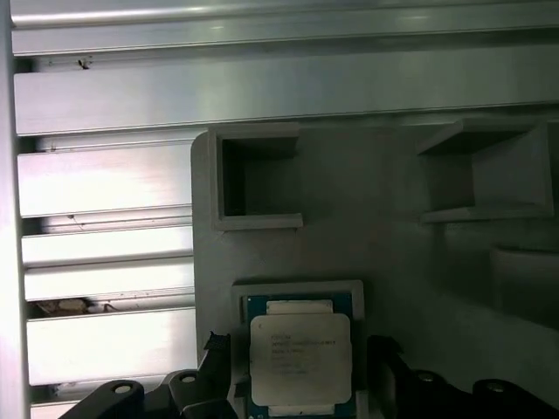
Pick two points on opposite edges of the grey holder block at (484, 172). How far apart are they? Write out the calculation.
True span ≈ 3.8 cm
Edge pixels: (482, 119), (487, 219)
Span in the image = √((487 - 482)² + (219 - 119)²) = 100 px
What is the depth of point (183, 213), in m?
0.169
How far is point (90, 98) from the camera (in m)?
0.169
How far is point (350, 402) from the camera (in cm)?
14.9
